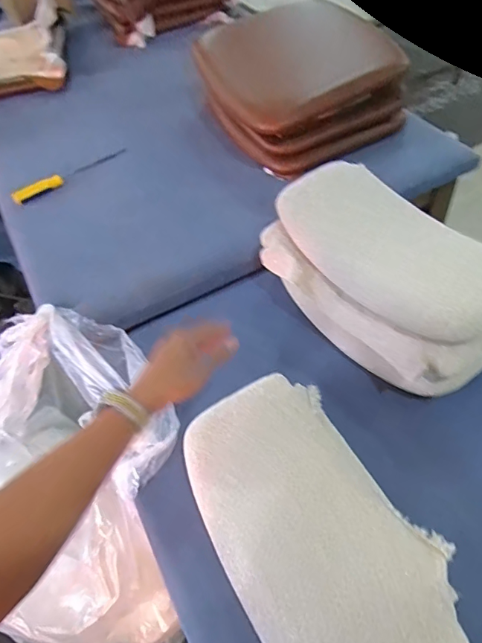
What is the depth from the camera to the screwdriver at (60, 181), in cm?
107.3
